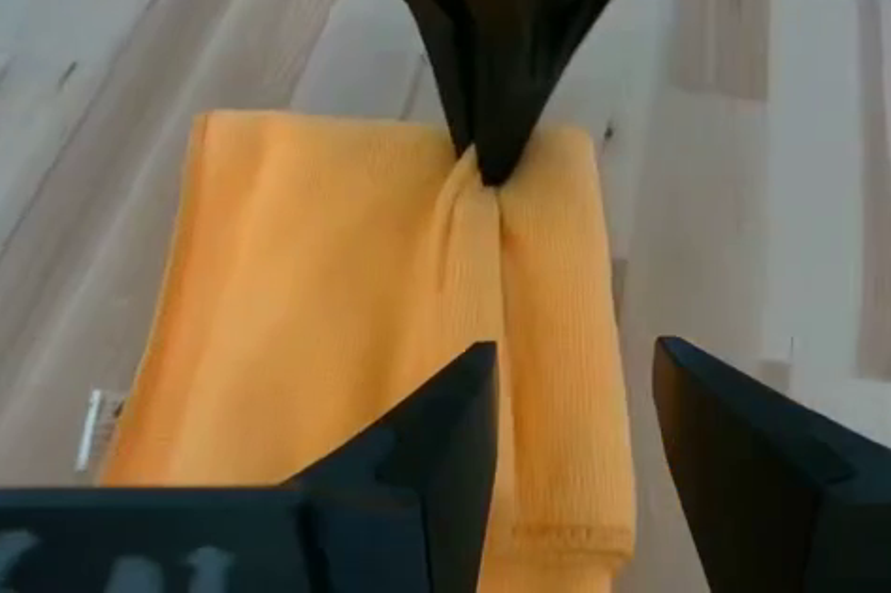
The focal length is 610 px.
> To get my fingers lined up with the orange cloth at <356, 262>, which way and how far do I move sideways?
Around 60mm left.
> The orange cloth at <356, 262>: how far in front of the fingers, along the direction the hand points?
Roughly 81mm.
